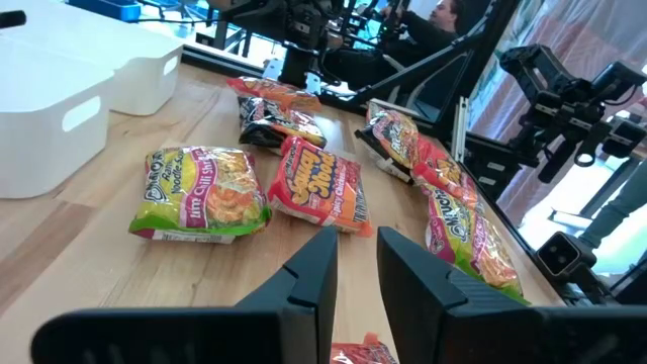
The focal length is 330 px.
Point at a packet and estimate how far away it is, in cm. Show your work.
Pixel: (203, 206)
Edge pixels: (145, 190), (265, 197)
Span in the image = √((265 − 145)² + (197 − 190)²) = 120 px
Physical span ≈ 9.7 cm
Depth = focal length × physical span ÷ span in the image = 330 × 9.7 ÷ 120 = 26.7 cm
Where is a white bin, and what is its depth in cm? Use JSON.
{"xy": [57, 111], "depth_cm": 24.8}
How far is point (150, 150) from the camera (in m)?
0.375
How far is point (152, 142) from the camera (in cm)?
39.0
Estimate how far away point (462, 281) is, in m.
0.067
